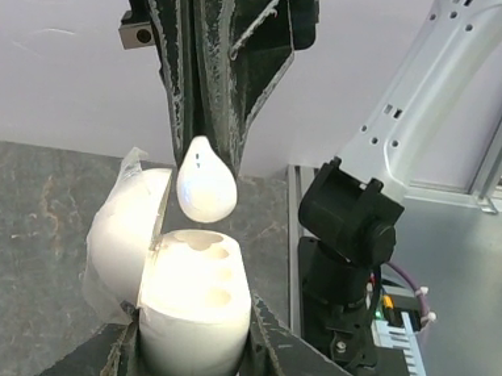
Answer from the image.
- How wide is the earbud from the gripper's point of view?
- 0.015 meters
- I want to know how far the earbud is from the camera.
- 0.134 meters
